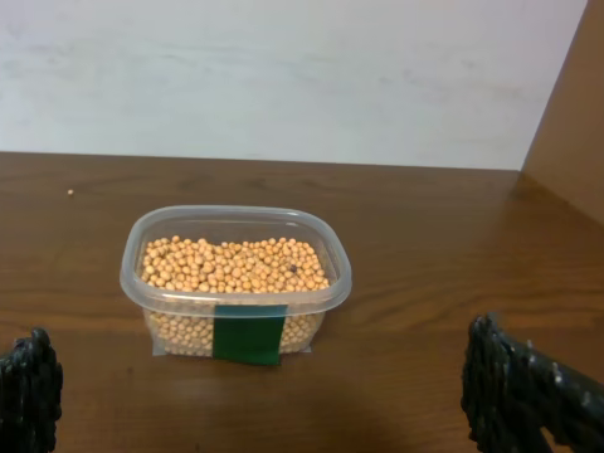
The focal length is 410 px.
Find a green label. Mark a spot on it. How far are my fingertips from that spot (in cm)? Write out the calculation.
Where the fingertips would meet: at (250, 374), depth ≈ 9.5 cm
Green label: at (246, 335), depth ≈ 26.9 cm
Ahead = object depth − fingertip depth = 26.9 − 9.5 = 17.4 cm
Right of the fingertips ≈ -0.3 cm
Down from the fingertips ≈ 3.8 cm
Total distance = √(ahead² + right² + down²) = √(17.4² + (-0.3)² + 3.8²) = 17.8 cm
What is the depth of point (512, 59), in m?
0.582
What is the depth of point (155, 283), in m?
0.272
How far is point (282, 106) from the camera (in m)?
0.586
